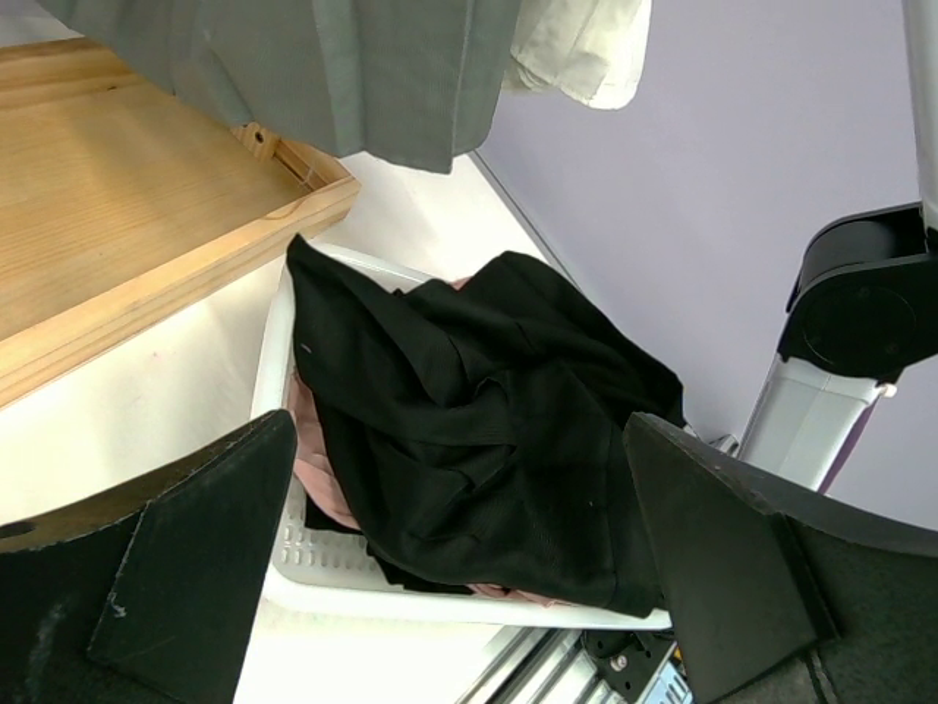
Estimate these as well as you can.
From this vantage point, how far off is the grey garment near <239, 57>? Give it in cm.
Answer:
Roughly 39 centimeters from the viewpoint.
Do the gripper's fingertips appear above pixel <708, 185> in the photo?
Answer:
No.
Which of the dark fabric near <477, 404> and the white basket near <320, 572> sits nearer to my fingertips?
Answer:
It would be the dark fabric.
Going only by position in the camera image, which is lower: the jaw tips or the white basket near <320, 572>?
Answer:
The white basket near <320, 572> is lower in the camera image.
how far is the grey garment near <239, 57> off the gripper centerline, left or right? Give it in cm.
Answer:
That's 16 centimeters left.
